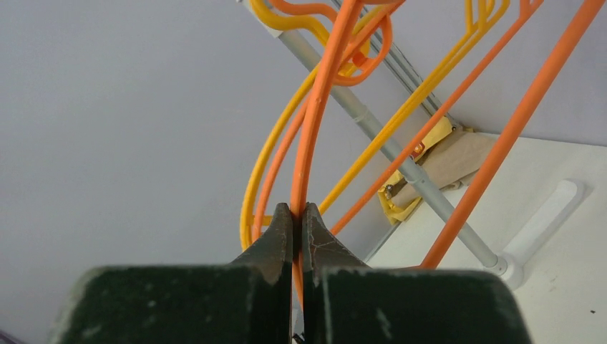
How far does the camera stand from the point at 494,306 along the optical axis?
1.25 inches

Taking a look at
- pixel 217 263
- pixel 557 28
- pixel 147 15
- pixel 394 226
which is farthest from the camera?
pixel 394 226

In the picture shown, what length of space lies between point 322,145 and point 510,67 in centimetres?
39.4

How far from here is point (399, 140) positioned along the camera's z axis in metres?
0.79

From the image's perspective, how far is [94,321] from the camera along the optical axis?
3.1 centimetres

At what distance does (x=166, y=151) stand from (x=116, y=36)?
230mm

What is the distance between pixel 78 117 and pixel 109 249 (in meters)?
0.28

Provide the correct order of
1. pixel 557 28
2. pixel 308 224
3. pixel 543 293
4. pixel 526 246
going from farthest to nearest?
1. pixel 526 246
2. pixel 543 293
3. pixel 557 28
4. pixel 308 224

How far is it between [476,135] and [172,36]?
0.68m

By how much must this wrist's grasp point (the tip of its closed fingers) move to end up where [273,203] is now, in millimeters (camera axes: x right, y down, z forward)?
(-66, 55, 590)

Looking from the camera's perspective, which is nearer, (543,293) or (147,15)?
(543,293)

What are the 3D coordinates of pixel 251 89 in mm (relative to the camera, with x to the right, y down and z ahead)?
(-108, -178, 663)

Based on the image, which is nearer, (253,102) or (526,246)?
(526,246)

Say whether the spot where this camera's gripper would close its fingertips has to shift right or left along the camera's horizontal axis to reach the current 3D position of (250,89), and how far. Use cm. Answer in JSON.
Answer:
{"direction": "left", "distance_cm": 10.8}

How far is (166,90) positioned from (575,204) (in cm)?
74.4

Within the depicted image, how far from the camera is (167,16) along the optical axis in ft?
1.93

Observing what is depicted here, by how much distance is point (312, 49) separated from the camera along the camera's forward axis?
1.077ft

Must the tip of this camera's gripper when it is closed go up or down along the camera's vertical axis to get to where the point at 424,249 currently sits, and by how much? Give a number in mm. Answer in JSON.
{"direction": "down", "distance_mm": 143}

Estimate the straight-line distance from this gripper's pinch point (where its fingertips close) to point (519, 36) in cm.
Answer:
50.9

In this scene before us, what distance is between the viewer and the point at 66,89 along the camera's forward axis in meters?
0.57

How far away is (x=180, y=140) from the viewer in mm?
645

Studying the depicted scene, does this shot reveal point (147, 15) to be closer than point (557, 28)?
No

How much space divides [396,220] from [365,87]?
334 millimetres

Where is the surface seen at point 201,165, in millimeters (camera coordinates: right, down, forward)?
(-217, -16, 669)

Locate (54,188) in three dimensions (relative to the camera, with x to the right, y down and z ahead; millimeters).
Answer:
(-484, 31, 601)

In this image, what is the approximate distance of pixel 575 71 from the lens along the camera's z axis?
448 mm

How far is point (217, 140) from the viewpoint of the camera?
0.67 metres
